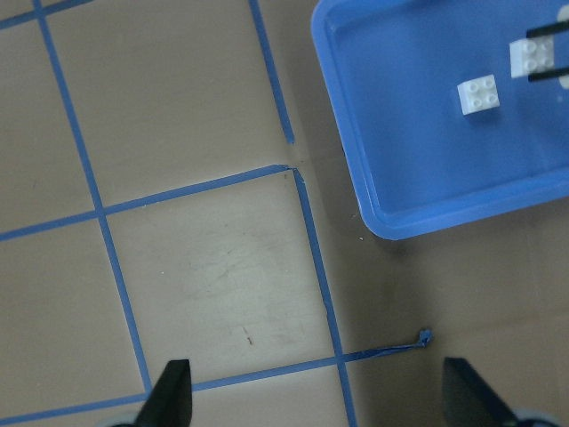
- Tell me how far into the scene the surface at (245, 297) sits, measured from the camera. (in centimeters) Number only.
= 49.7
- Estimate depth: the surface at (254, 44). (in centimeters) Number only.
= 46.7
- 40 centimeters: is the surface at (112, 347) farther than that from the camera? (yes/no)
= Yes
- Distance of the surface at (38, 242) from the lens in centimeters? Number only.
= 50.4
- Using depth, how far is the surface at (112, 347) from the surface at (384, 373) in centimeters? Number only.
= 33.7
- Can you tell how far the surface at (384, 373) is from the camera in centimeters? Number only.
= 49.6
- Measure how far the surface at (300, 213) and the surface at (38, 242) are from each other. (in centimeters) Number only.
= 32.3
